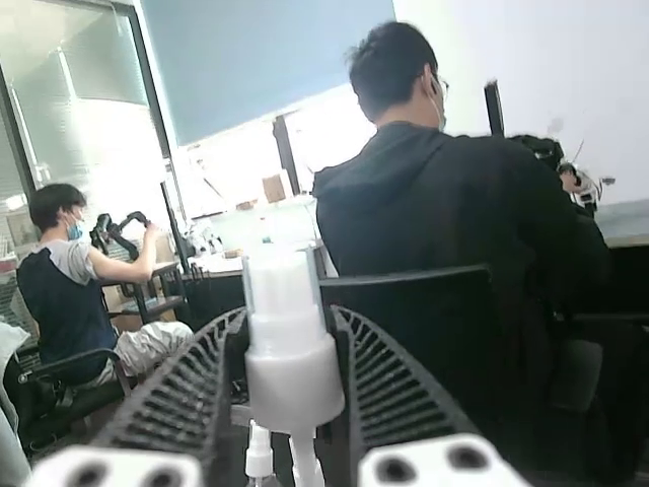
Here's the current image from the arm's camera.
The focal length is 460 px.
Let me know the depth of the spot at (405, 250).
0.80 m
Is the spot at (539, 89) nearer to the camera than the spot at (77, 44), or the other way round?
the spot at (539, 89)
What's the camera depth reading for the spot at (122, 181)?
2.74 m
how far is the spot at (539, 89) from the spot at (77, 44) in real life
2.48 m
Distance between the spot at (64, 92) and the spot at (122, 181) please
0.57 m
